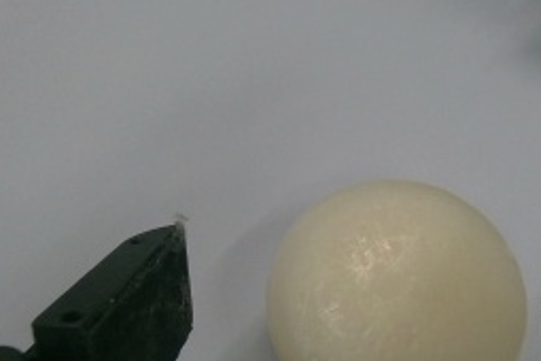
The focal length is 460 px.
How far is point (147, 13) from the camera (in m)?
0.203
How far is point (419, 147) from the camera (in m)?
0.171
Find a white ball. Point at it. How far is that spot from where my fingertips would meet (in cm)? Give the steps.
Where the fingertips would meet: pixel (364, 249), depth ≈ 11.2 cm
White ball: pixel (395, 291), depth ≈ 10.7 cm
Ahead = object depth - fingertip depth = 10.7 - 11.2 = -0.5 cm
Right of the fingertips ≈ 0.7 cm
Down from the fingertips ≈ 1.0 cm
Distance = sqrt(ahead^2 + right^2 + down^2) = sqrt((-0.5)^2 + 0.7^2 + 1.0^2) = 1.3 cm
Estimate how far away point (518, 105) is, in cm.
18.3
